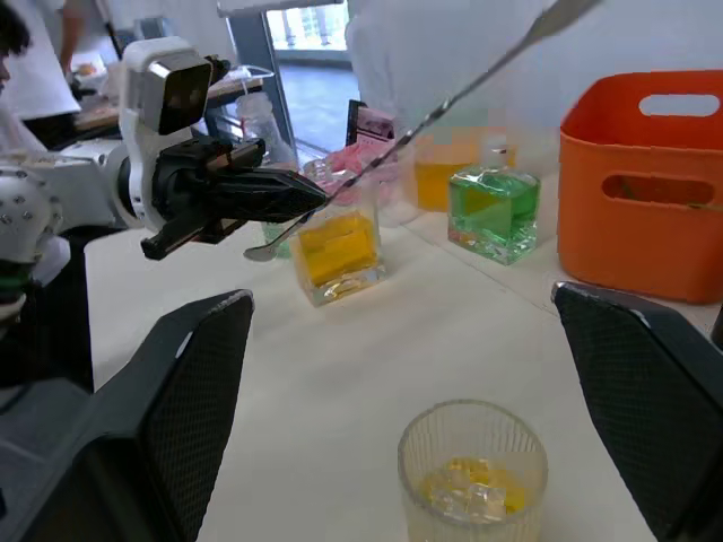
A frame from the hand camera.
### What is the depth value of the surface at <233, 213>?
0.285 metres.

### Give me the depth of the surface at <174, 317>.
0.075 metres.

### Compute the depth of the surface at <453, 263> in camera coordinates.
0.510 metres.

